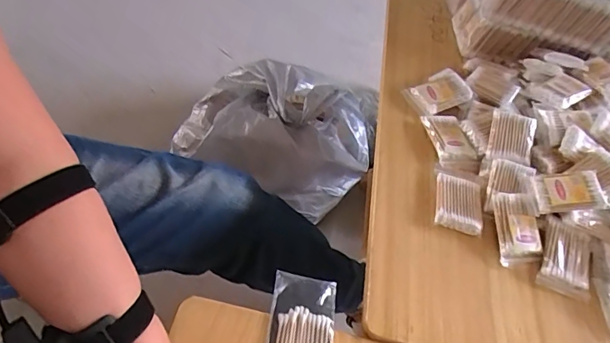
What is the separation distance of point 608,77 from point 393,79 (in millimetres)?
335

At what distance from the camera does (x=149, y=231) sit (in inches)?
20.60

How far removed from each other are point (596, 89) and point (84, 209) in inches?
29.23

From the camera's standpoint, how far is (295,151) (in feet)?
3.217

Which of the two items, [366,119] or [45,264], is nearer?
[45,264]

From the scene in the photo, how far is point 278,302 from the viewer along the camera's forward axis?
0.462 meters

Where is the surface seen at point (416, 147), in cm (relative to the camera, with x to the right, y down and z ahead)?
(15.7, -3.4, 65.1)

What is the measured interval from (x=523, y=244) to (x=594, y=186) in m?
0.115

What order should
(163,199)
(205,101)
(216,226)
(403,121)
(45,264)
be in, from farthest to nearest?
(205,101) → (403,121) → (216,226) → (163,199) → (45,264)

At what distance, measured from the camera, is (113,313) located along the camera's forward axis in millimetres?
334

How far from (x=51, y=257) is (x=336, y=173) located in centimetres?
83.7

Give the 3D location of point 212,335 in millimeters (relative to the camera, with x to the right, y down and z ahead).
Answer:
(-87, 154, 433)

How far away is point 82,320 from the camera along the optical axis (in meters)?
0.324

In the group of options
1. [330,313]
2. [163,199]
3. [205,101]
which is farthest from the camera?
[205,101]

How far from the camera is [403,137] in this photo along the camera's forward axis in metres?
0.666

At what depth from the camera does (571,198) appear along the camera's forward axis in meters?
0.553

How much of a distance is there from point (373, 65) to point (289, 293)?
1.289m

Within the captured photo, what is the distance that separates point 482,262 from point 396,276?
11.0 cm

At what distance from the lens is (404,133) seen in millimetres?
670

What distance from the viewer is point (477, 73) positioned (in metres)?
0.730

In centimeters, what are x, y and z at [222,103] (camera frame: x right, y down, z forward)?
(-20.9, -17.0, 115.7)

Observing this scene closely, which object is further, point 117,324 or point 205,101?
point 205,101

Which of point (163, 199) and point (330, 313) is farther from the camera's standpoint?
point (163, 199)
